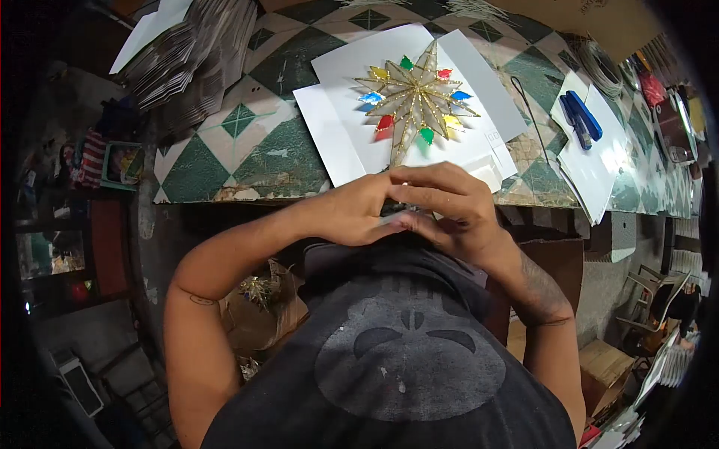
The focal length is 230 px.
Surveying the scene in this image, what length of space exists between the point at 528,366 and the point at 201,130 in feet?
2.474

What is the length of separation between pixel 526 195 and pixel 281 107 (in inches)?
17.92

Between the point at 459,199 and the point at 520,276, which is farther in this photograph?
the point at 520,276

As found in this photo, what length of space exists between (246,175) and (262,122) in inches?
3.98

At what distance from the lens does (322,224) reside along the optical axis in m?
0.242

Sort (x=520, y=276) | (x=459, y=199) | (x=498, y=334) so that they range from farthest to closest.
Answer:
(x=498, y=334) > (x=520, y=276) > (x=459, y=199)

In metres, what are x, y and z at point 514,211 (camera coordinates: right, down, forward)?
(0.775, -0.038, 1.023)

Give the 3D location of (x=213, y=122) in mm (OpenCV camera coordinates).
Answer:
(-323, -205, 380)

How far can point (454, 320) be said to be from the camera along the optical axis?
29.4 centimetres

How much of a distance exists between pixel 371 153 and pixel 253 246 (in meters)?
0.217

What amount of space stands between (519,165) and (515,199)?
0.200ft

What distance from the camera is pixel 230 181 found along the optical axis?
372 millimetres

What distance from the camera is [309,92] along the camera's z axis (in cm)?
33.6

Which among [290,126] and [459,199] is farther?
[290,126]

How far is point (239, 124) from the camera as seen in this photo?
1.216 ft

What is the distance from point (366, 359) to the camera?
0.684 ft

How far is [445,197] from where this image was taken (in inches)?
8.00

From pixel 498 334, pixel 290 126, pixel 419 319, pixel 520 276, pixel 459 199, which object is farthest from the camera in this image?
pixel 498 334

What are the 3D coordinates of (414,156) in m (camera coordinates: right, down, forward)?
(0.074, -0.096, 0.339)

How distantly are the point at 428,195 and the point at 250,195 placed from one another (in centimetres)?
30.5

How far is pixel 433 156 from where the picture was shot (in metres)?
0.336

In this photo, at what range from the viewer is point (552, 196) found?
1.025 ft
